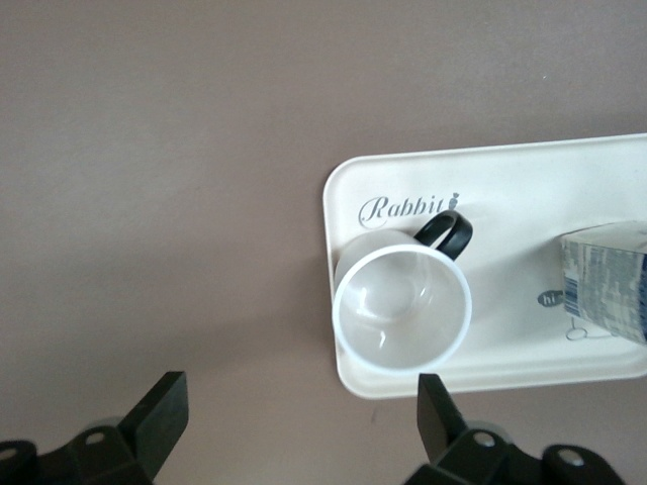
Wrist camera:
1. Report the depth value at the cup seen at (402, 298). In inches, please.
The depth of the cup seen at (402, 298) is 13.7 in.
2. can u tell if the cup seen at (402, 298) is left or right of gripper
Compared with the jaws, the cup seen at (402, 298) is off to the right.
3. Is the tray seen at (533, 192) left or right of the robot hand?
To center on the tray seen at (533, 192), the arm must translate right.
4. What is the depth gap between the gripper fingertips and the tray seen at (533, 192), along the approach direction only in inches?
Ignoring sideways offset, the tray seen at (533, 192) is ahead of the fingertips along the gripper's axis by 7.0 in.
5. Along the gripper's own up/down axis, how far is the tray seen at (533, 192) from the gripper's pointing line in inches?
Aligning the fingers with the tray seen at (533, 192), as seen in the wrist camera, takes a vertical move of 3.7 in up.
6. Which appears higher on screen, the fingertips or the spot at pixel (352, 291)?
The spot at pixel (352, 291) is higher in the picture.
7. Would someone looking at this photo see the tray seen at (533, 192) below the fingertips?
No.
